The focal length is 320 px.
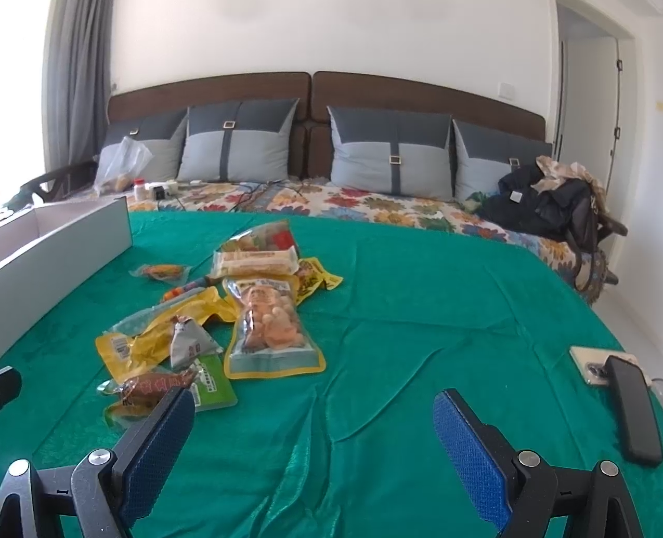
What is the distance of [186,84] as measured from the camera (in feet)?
4.685

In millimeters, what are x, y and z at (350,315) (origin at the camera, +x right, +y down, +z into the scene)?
(23, 55, 373)

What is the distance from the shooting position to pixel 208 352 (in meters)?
0.279

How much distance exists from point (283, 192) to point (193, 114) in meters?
0.735

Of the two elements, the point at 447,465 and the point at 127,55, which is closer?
the point at 447,465

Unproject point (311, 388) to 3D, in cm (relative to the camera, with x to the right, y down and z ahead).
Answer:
(-1.7, 10.4, 26.5)

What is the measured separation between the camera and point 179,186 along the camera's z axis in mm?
1299

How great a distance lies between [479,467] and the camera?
0.068m

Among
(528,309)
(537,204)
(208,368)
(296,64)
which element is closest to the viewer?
(208,368)

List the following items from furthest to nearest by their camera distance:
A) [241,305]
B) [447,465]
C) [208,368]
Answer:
1. [241,305]
2. [208,368]
3. [447,465]

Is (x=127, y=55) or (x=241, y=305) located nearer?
(x=241, y=305)

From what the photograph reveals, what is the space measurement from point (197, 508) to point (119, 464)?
0.147m

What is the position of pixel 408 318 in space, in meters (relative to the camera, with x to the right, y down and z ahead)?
(0.094, 0.059, 0.377)

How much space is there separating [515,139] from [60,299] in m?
1.780

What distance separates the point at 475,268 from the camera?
0.537m

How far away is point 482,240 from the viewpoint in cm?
68.7

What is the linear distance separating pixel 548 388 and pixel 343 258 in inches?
14.23

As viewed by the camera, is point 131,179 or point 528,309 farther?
point 131,179

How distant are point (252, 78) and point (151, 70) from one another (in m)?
0.712

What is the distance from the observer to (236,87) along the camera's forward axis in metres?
1.425

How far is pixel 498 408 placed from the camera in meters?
0.250

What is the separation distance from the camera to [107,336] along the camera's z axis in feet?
0.854

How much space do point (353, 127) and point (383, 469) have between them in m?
1.409
